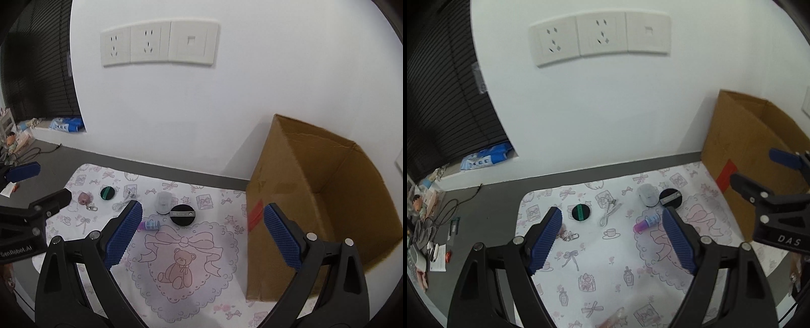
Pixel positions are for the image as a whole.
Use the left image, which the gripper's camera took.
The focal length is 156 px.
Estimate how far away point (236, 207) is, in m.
0.365
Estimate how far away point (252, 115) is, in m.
0.306
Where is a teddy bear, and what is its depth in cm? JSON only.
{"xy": [182, 269], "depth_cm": 24.5}
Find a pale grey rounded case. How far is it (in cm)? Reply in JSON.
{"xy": [164, 202], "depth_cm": 34.1}
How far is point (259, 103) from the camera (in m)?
0.287
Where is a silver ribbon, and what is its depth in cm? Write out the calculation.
Position in the image: (182, 214)
Opposite edges: (169, 214), (195, 214)
Size in pixels = 195 - 169 = 26 px
Real size ~ 5.6 cm
Depth = focal length * real size / size in pixels = 156 * 5.6 / 26 = 33.6 cm
